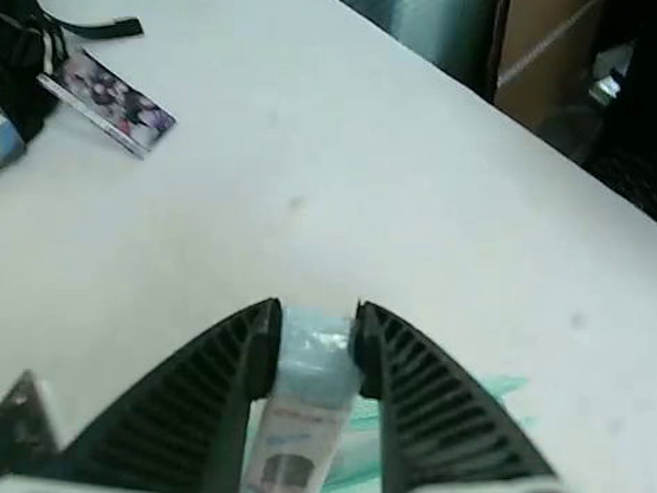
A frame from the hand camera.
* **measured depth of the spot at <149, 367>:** 422 mm
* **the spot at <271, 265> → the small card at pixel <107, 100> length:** 201 mm
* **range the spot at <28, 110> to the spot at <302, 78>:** 233 mm
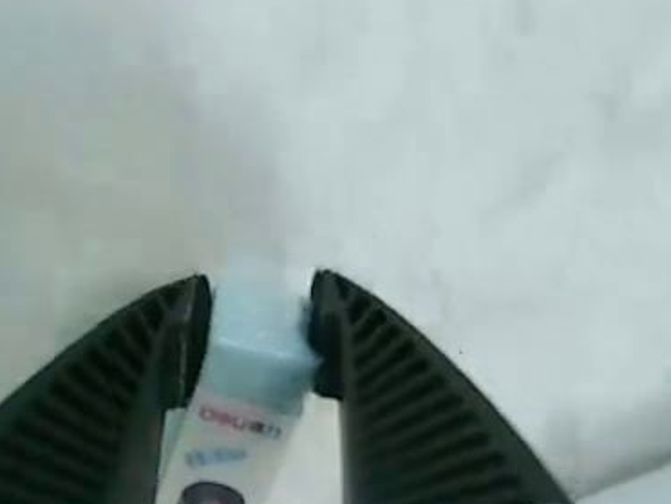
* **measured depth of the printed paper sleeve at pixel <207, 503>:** 141 mm
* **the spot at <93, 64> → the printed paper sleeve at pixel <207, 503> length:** 78 mm
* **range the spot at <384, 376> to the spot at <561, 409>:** 63 mm
